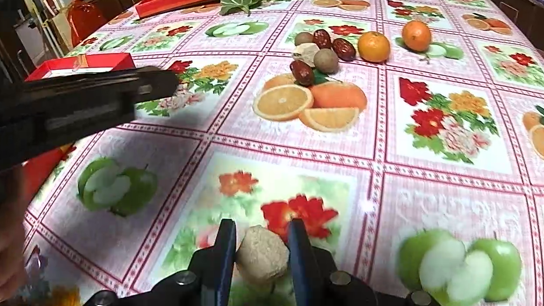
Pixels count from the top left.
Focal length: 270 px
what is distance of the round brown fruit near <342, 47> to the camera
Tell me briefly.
Somewhere near 23.1 cm.
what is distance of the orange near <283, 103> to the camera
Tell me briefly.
Somewhere near 21.3 cm.
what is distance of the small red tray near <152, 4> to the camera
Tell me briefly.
Somewhere near 43.6 cm.
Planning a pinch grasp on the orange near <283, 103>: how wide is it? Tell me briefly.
Around 4.9 cm across.
